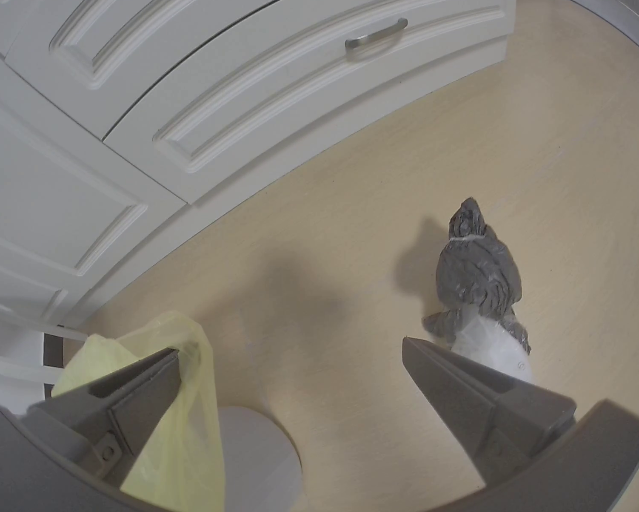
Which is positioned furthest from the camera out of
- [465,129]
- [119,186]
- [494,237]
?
[465,129]

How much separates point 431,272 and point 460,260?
10.7cm

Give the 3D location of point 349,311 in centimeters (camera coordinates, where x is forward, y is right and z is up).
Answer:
(29.5, 4.1, -7.4)

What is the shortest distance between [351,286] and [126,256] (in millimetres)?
480

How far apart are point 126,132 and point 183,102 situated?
8.8cm

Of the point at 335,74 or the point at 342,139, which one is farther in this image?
the point at 342,139

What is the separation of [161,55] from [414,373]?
346mm

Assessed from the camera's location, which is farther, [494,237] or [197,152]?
[197,152]

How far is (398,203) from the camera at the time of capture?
0.319 metres

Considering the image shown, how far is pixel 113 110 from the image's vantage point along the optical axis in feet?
0.529

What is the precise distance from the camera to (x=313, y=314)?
0.308m

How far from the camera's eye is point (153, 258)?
436mm

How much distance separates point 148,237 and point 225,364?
297mm

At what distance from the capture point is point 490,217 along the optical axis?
26.8 cm

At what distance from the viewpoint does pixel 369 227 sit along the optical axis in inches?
12.71

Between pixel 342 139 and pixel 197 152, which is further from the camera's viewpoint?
pixel 342 139

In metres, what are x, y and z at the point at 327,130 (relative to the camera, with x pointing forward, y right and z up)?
(0.353, 0.018, 0.220)

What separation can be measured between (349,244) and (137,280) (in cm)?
54.1

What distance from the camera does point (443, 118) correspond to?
0.337 metres

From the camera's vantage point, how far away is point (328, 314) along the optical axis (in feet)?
0.992

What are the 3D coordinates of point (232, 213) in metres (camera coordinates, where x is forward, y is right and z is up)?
(0.422, -0.177, 0.084)

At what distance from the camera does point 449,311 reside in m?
0.216

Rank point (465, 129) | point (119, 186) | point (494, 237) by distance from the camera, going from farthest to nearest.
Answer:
point (465, 129), point (119, 186), point (494, 237)
